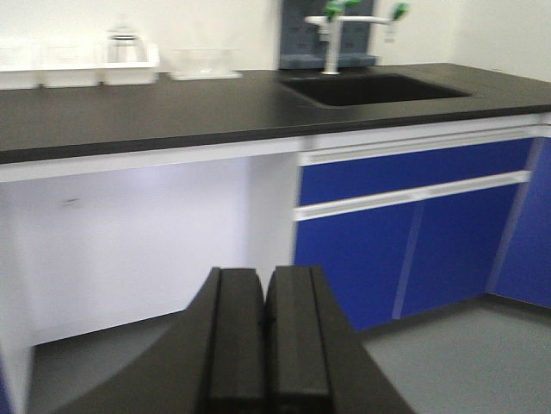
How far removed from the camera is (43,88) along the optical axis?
1163 mm

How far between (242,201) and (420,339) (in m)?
0.725

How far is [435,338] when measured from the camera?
1.385 meters

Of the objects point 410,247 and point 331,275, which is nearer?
point 331,275

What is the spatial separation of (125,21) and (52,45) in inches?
8.27

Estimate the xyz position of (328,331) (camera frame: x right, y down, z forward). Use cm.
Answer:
(1.3, 3.0, 8.9)

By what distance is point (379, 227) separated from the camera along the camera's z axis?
114.4cm

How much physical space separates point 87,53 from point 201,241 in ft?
2.101

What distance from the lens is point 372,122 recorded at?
973 millimetres

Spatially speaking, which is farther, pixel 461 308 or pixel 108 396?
pixel 461 308

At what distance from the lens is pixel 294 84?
1.433 metres

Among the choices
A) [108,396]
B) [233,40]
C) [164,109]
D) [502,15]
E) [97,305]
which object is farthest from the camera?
[502,15]

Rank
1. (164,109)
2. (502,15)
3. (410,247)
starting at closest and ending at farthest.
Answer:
(164,109)
(410,247)
(502,15)

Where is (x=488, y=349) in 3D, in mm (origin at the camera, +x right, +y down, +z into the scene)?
(702, 508, 1347)

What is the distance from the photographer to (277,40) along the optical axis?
155.6cm

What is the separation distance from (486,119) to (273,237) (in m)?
0.649

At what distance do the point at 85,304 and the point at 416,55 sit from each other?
1.550 meters

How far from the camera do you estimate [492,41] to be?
169.6 cm

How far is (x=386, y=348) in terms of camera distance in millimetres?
1340

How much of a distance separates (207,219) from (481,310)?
1.019 m

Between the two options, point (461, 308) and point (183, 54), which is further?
point (461, 308)

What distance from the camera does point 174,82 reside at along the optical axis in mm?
1298

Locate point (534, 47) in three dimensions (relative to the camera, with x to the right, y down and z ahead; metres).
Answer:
(0.992, -0.515, 1.578)
